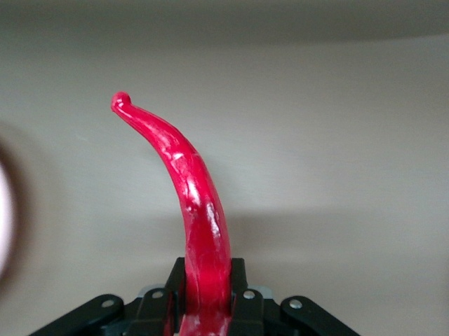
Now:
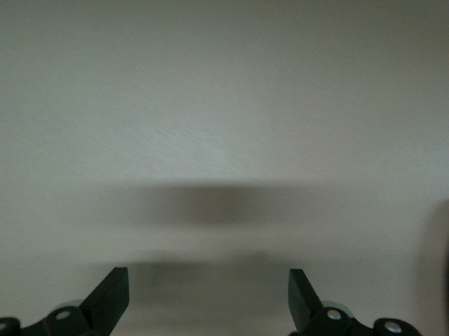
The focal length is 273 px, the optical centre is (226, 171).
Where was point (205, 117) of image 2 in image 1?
[257, 177]
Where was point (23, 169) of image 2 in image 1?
[112, 228]
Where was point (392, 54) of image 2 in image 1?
[411, 112]
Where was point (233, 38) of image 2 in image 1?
[275, 111]
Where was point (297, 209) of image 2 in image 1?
[342, 251]
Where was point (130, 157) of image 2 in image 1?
hidden
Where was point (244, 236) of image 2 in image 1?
[297, 278]
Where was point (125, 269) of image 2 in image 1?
on the gripper
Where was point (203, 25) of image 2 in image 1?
[249, 102]
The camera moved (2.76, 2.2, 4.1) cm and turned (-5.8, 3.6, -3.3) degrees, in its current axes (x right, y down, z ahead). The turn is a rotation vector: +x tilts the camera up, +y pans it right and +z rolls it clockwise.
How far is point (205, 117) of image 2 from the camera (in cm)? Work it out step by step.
Match in image 1: (257, 177)
Lens distortion: small
Corrected for the turn = (257, 177) rotated by (5.8, -3.6, 3.3) degrees = (240, 151)
Shift in x = 240 - 205 = 35 px
Pixels from centre = 240 - 226 = 14 px
Depth = (focal length × move right - pixels from centre × move ahead) / shift = (273 × 2.76 - 14 × 4.1) / 35 = (753.48 - 57.4) / 35 = 696.08 / 35 = 19.9 cm
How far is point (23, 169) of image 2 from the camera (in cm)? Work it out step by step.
Match in image 1: (112, 228)
Lens distortion: small
Corrected for the turn = (112, 228) rotated by (5.8, -3.6, 3.3) degrees = (91, 194)
Shift in x = 91 - 23 = 68 px
Pixels from centre = 91 - 226 = -135 px
Depth = (focal length × move right - pixels from centre × move ahead) / shift = (273 × 2.76 - (-135) × 4.1) / 68 = (753.48 - (-553.5)) / 68 = 1306.98 / 68 = 19.2 cm
